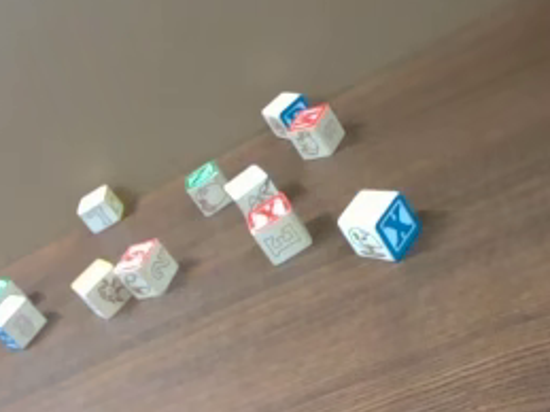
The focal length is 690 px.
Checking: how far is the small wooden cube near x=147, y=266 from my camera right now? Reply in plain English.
Along the camera's viewing axis, the small wooden cube near x=147, y=266 is 517 mm out.
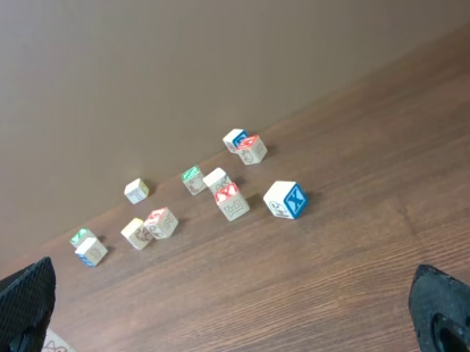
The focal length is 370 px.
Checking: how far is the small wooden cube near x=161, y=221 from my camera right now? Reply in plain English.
Along the camera's viewing axis, the small wooden cube near x=161, y=221 is 517 mm out.
